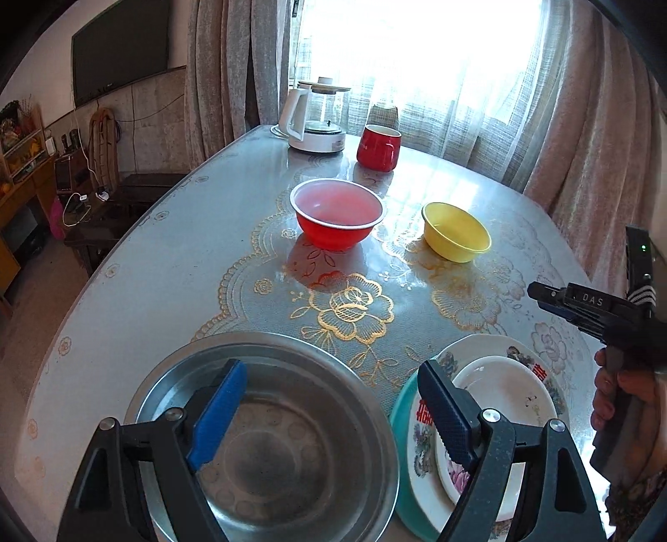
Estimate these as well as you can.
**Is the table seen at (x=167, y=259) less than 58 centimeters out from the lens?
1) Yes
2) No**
1

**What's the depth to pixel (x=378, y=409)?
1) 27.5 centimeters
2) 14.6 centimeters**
2

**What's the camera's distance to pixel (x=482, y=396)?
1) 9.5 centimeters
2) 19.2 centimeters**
2

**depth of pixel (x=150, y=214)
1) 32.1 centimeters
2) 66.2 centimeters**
1

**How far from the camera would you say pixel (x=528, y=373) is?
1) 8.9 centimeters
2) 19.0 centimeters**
2

